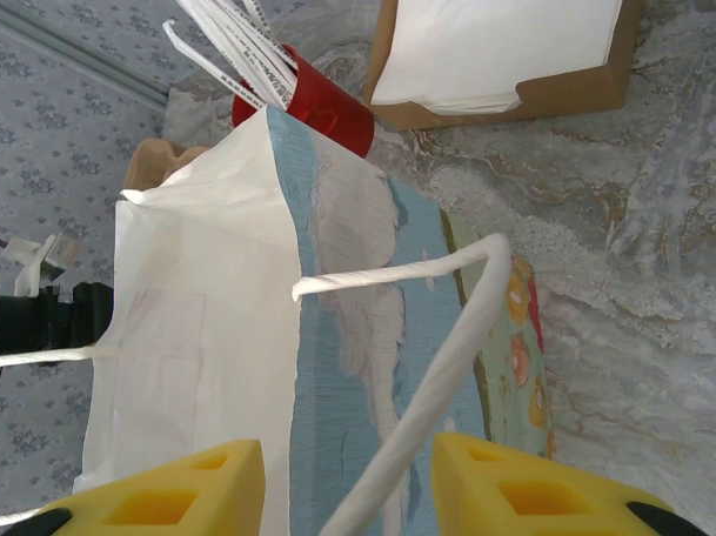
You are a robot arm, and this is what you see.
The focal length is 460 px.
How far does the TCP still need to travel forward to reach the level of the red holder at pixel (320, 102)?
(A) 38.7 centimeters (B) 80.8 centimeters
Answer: (A)
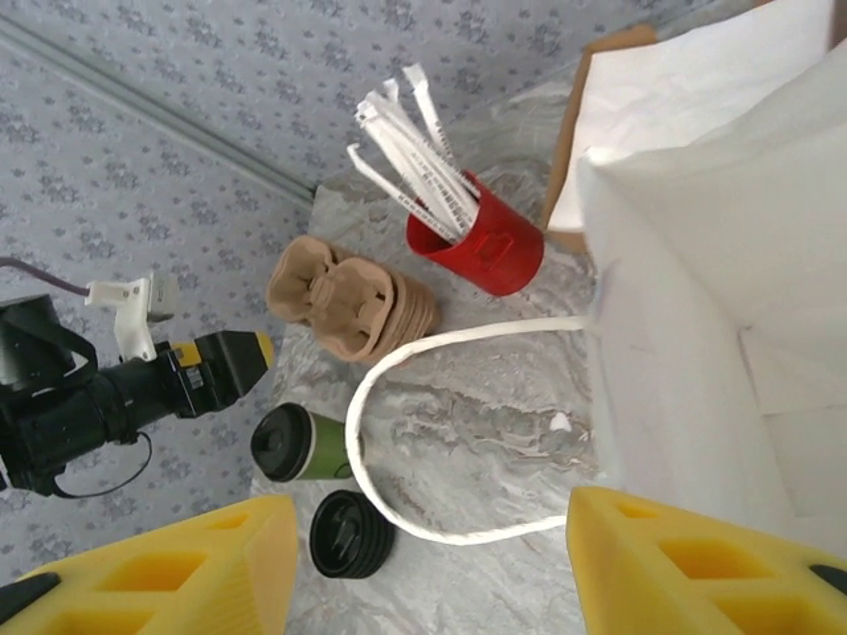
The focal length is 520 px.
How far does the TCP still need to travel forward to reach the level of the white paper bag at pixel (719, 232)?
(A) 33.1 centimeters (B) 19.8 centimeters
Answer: (B)
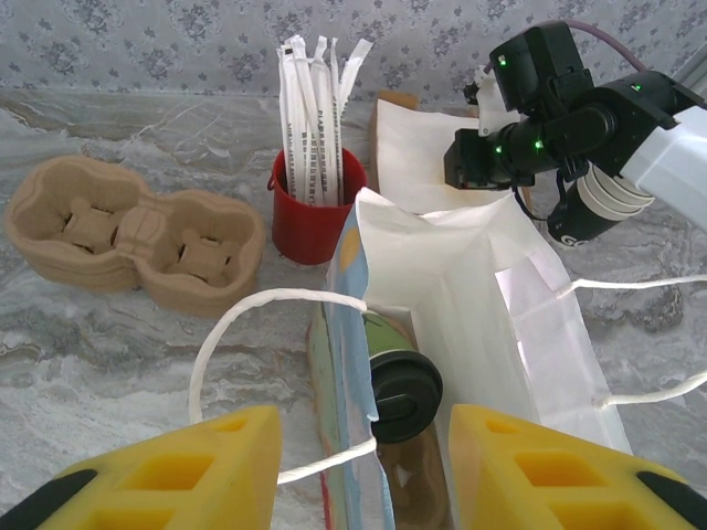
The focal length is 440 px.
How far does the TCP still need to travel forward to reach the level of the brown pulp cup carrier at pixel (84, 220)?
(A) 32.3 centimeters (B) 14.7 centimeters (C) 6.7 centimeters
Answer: (A)
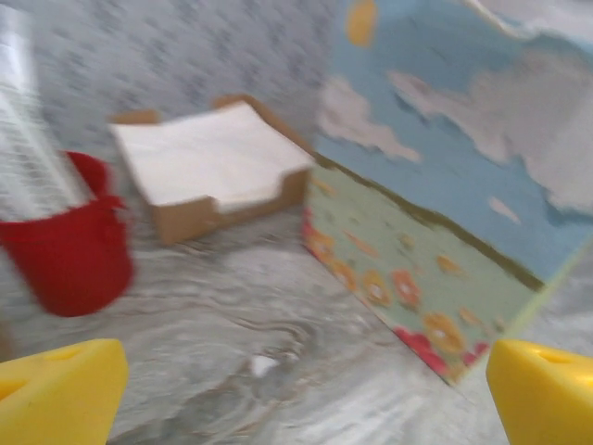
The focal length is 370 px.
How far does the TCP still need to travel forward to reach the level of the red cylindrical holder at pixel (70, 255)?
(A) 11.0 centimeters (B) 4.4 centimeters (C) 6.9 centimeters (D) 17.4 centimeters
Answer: (D)
